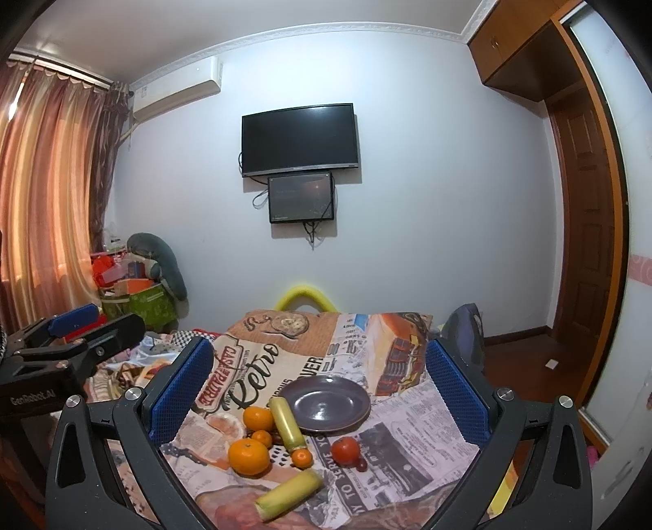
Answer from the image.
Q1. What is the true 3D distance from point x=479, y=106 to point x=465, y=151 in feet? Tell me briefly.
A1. approx 1.5 feet

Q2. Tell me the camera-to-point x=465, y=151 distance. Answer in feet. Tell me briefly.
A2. The camera is 4.4 feet from point x=465, y=151.

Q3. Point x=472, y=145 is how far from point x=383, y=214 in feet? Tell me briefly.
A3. Around 2.8 feet, point to point.

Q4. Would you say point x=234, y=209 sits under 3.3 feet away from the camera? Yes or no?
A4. no

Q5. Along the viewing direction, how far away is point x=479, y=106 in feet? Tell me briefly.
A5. Roughly 4.2 feet.

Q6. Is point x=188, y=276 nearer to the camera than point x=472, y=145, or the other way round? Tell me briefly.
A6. Point x=472, y=145 is the nearer one.

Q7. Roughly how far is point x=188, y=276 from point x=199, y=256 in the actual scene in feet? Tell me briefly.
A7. About 0.6 feet.

